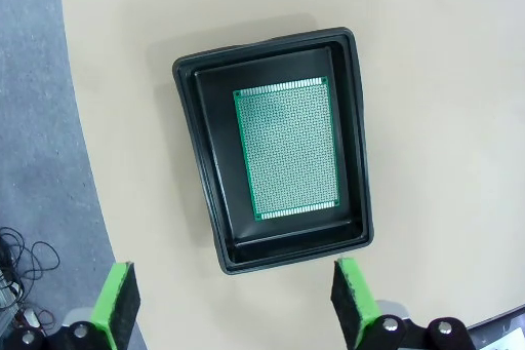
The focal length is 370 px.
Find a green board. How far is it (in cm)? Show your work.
Location: (283, 118)
Edges: (244, 156), (333, 141)
Size in the image = sqrt((333 - 244)^2 + (156 - 141)^2) = 90 px
True size ≈ 7.8 cm
Depth = focal length * true size / size in the image = 370 * 7.8 / 90 = 32.1 cm
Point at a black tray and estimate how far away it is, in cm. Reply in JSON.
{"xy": [249, 244], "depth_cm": 33.5}
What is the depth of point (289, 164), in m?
0.317
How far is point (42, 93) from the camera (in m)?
1.132
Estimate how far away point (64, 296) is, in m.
1.389
